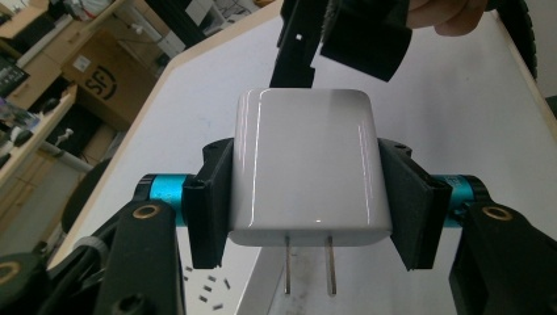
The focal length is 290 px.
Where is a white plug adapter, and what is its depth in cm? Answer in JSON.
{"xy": [310, 193], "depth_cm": 7.8}
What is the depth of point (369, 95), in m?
0.25
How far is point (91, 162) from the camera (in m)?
2.26
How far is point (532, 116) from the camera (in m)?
0.17
